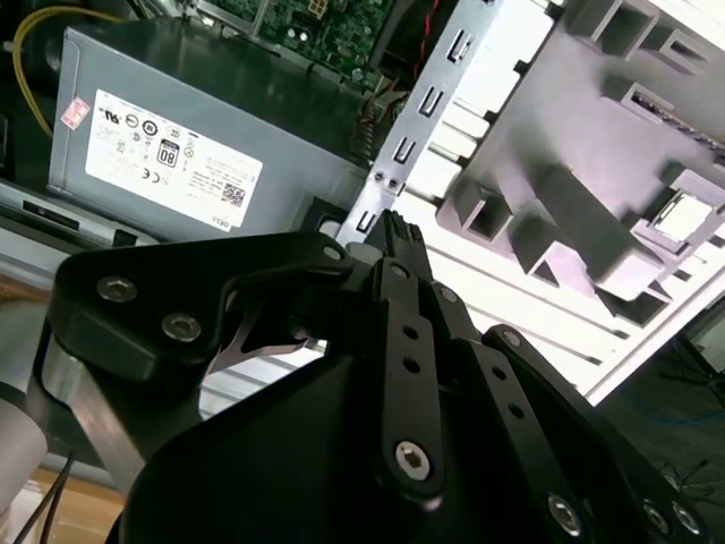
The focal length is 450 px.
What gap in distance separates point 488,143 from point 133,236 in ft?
0.861

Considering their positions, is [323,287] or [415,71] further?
[415,71]

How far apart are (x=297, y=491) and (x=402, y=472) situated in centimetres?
1.4

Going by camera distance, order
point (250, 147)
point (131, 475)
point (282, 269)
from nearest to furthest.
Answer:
point (131, 475) < point (282, 269) < point (250, 147)

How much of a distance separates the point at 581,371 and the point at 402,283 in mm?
439

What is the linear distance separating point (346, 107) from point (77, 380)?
0.253m

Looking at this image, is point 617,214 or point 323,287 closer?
point 323,287

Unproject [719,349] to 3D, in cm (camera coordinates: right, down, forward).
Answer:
(107.6, 24.1, 133.1)

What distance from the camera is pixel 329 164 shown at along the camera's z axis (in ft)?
0.681

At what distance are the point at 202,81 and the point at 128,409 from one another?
0.574 feet

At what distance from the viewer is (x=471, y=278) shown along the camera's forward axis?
423 mm

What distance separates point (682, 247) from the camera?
379 millimetres

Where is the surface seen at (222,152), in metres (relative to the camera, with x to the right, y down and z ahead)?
(-0.064, -0.054, 0.207)

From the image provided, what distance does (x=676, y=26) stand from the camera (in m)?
0.298

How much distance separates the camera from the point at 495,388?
0.088 metres

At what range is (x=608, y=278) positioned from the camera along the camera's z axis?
246 millimetres

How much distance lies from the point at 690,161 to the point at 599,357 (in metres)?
0.214

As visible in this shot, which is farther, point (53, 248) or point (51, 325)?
point (53, 248)

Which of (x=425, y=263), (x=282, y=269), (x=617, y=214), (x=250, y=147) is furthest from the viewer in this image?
(x=617, y=214)

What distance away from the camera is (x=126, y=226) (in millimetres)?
223

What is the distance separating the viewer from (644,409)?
1686 mm

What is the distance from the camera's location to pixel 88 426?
75 mm

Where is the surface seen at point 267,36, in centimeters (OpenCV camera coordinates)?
(-6.5, -16.1, 30.8)
